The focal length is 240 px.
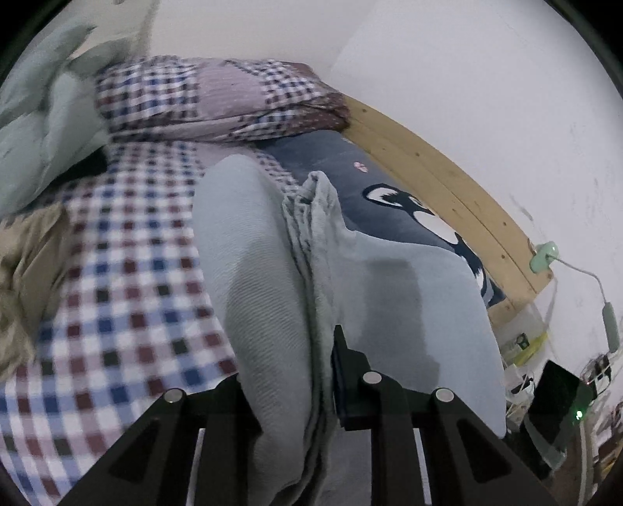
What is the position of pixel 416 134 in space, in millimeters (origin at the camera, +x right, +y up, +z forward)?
(451, 556, 795)

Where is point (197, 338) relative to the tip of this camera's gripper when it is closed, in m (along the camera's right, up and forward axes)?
(-0.150, -0.060, 0.164)

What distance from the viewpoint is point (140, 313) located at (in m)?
0.27

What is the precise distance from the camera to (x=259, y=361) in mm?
76

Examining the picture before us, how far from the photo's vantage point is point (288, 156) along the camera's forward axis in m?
0.85

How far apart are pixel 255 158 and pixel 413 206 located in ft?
1.86

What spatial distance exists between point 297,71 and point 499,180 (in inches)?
35.47

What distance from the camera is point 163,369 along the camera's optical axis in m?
0.24

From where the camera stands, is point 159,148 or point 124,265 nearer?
point 124,265

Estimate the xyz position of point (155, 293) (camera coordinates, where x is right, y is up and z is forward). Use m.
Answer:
(-0.222, -0.035, 0.299)

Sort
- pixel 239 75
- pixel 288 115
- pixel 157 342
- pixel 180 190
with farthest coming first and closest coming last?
pixel 288 115, pixel 239 75, pixel 180 190, pixel 157 342

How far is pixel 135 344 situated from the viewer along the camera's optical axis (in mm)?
235

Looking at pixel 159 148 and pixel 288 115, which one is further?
pixel 288 115

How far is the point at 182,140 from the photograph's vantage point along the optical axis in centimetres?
60.6

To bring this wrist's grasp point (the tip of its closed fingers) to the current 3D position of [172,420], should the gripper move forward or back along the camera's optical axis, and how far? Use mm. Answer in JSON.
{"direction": "back", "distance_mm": 76}

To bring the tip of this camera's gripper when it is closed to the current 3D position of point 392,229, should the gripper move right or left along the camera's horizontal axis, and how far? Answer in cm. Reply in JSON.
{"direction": "right", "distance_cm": 22.0}

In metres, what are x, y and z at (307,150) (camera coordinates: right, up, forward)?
(0.002, 0.451, 0.830)

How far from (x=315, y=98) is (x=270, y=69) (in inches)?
8.84

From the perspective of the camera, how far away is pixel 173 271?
339 mm

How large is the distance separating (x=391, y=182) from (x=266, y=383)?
0.80 metres

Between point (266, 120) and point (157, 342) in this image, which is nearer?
point (157, 342)

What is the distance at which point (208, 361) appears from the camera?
27.7cm

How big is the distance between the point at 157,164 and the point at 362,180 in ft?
2.00

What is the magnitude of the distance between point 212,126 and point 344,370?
2.610 feet

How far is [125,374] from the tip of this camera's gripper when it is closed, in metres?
0.24

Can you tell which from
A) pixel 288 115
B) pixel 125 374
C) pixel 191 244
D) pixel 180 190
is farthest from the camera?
pixel 288 115

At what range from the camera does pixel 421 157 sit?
773mm
